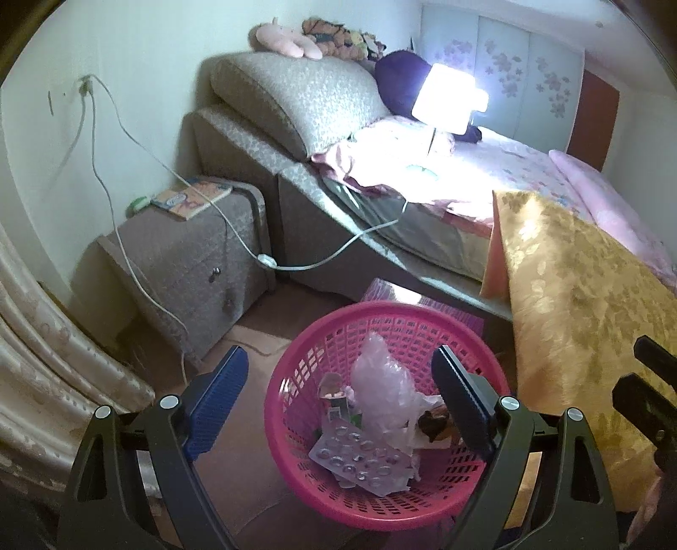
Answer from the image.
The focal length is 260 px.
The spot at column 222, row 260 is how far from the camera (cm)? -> 69 cm
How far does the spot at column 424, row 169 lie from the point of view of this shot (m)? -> 0.76 m
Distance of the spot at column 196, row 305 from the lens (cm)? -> 66 cm
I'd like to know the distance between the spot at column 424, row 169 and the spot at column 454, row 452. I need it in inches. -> 31 in
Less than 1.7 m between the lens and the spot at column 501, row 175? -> Yes
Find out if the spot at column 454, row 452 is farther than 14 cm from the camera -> Yes
